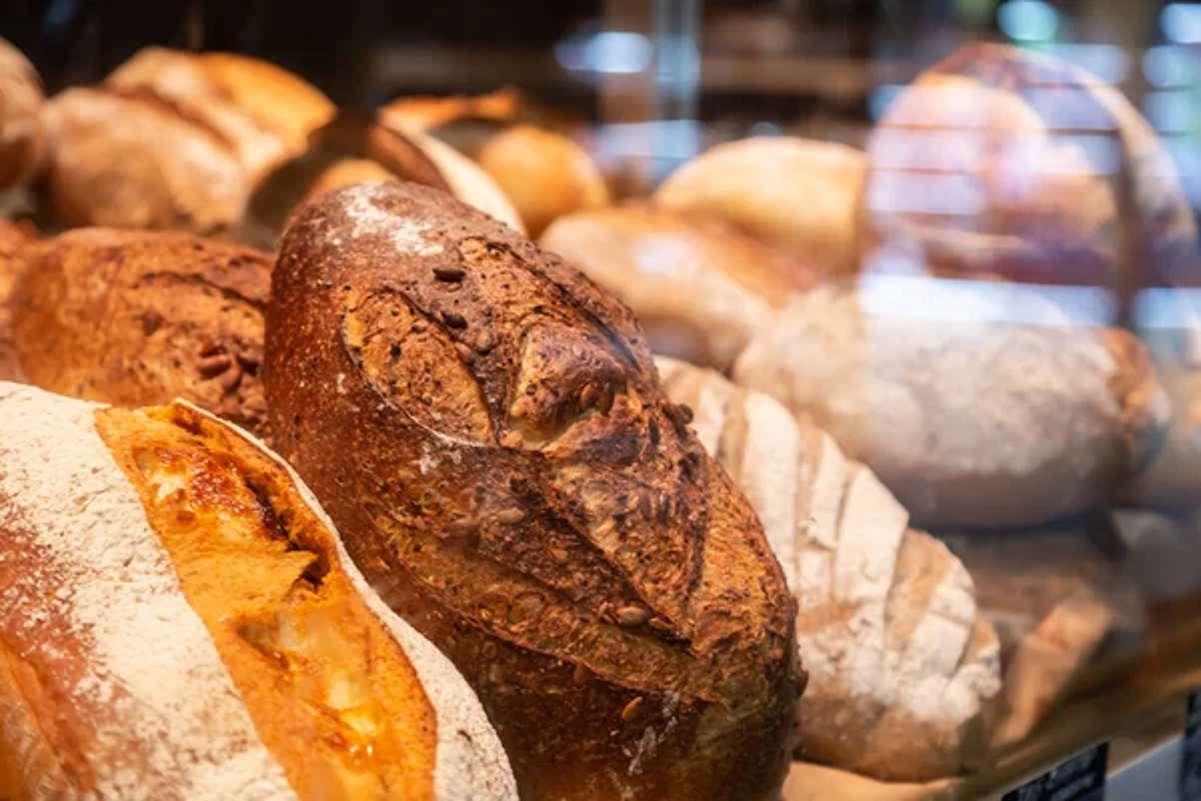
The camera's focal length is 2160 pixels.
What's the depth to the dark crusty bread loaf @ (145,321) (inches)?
44.9 inches
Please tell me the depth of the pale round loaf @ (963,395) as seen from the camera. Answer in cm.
134.6 centimetres
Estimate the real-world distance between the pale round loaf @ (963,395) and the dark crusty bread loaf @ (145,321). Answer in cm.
51.2 centimetres
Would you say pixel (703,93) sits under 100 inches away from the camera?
yes
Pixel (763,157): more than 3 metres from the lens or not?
no
